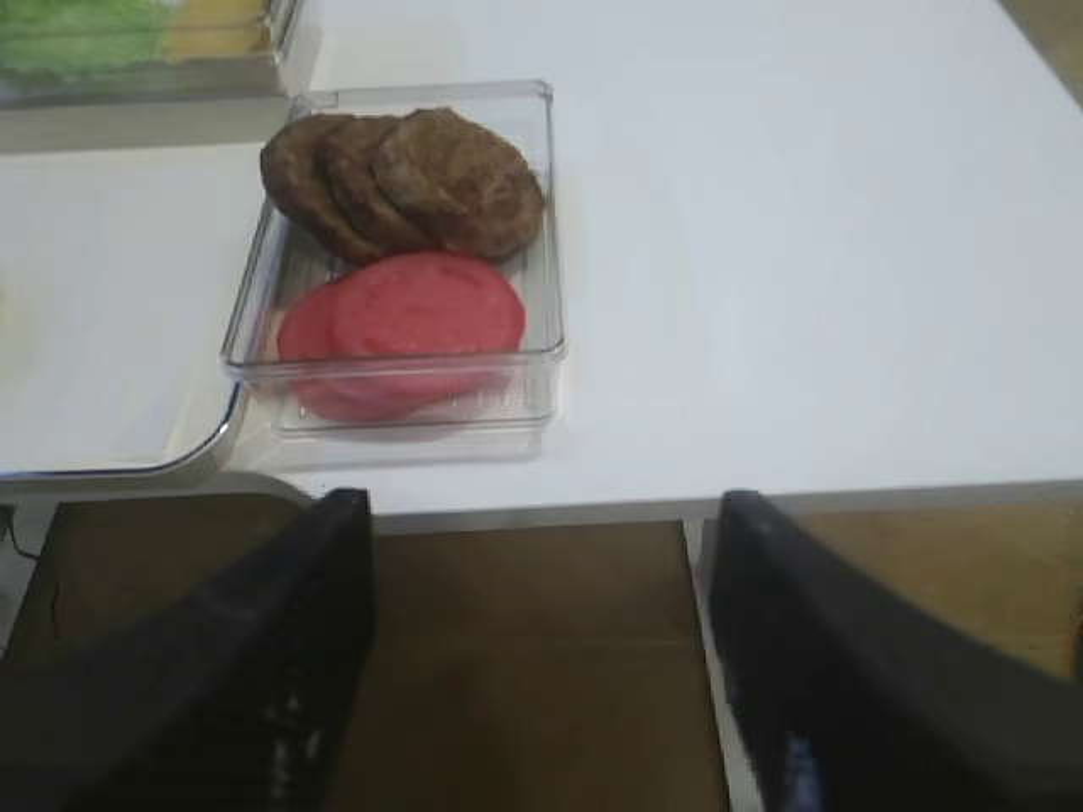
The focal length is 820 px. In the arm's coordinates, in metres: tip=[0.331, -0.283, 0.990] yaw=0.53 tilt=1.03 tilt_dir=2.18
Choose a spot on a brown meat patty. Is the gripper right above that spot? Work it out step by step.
Brown meat patty: at (449, 173)
Spot straight below the gripper: (607, 794)
Gap right in the image ≈ -0.062 m
Gap up in the image ≈ 0.262 m
Image right, in the arm's axes = (cos(yaw), sin(yaw)) = (cos(0.53), sin(0.53)) = (0.863, 0.506)
Image up, in the arm's axes = (-sin(yaw), cos(yaw)) = (-0.506, 0.863)
Move = gap right * image right + gap up * image up = -0.062 * (0.863, 0.506) + 0.262 * (-0.506, 0.863) = (-0.186, 0.195) m
Goal = tip + move = (0.331, -0.283) + (-0.186, 0.195) = (0.145, -0.088) m
Length of the move = sqrt((-0.186)^2 + 0.195^2) = 0.269 m
Lined up (within 0.02 m)? 0.269 >= 0.02, so no
